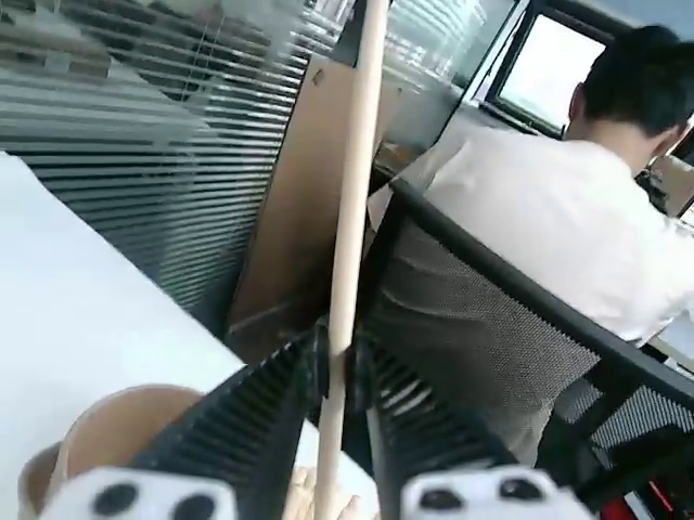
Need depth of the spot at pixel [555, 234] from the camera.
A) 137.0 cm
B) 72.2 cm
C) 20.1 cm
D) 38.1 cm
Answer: B)
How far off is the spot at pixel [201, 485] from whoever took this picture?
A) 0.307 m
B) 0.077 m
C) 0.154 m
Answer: B)
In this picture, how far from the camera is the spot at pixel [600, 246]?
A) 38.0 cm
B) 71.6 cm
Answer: B)
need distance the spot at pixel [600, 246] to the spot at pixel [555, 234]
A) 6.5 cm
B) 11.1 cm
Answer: A)
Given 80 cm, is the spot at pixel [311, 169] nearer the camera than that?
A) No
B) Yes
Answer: A)
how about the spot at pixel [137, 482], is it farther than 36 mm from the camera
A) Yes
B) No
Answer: A)
